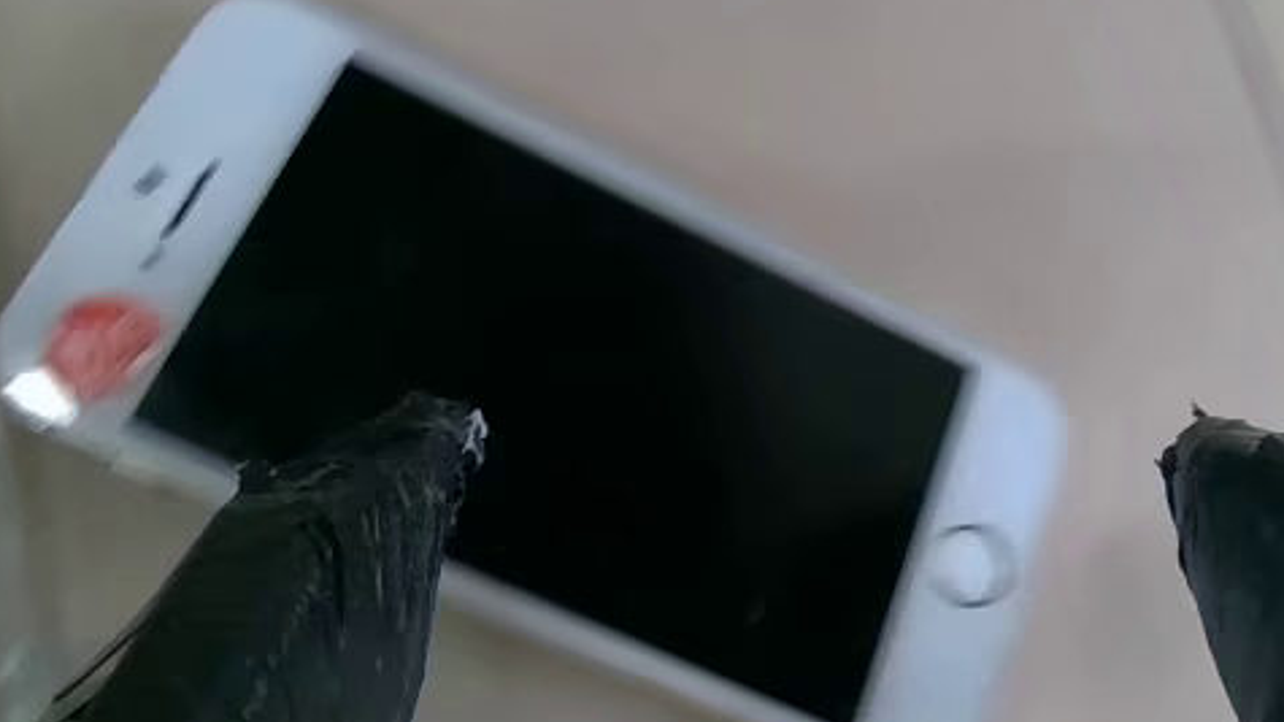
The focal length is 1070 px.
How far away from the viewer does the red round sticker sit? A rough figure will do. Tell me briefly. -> Close to 5 inches.
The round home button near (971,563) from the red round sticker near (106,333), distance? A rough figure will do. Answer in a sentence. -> That's roughly 4 inches.
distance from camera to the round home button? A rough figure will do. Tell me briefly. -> Maybe 5 inches.
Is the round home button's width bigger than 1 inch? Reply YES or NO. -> NO.
